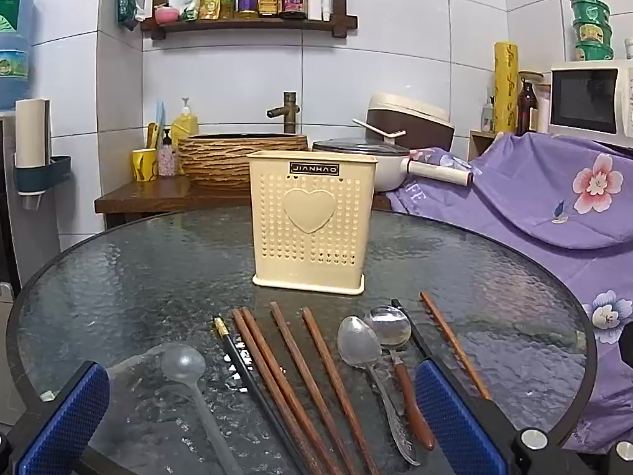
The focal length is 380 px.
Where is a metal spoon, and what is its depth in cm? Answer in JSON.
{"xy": [356, 350], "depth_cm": 30.7}
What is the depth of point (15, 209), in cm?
80.8
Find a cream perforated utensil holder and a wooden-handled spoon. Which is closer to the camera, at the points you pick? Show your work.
Cream perforated utensil holder: at (308, 221), depth ≈ 41.5 cm
Wooden-handled spoon: at (390, 328), depth ≈ 32.8 cm
Depths: 32.8 < 41.5
Answer: wooden-handled spoon
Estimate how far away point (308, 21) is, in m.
1.125
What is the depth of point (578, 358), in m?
0.278
